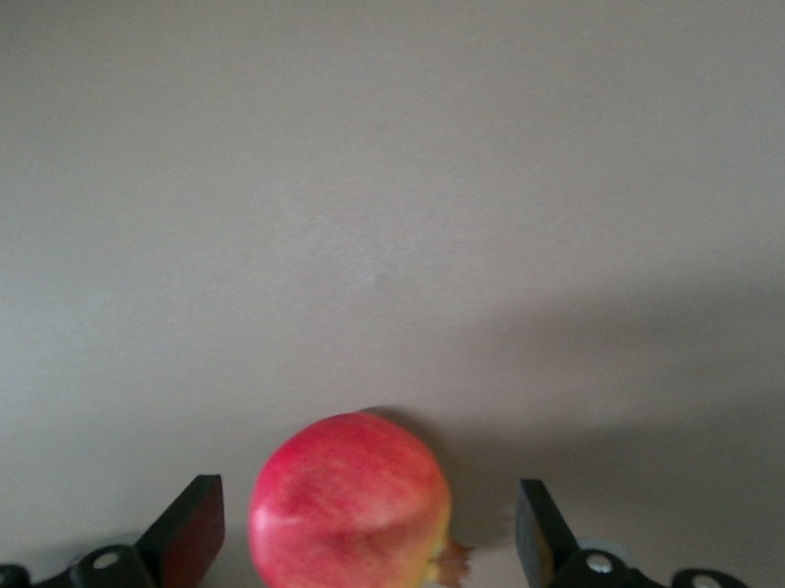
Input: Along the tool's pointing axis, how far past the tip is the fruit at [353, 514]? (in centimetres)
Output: 0.8
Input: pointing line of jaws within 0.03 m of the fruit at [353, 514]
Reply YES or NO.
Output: YES
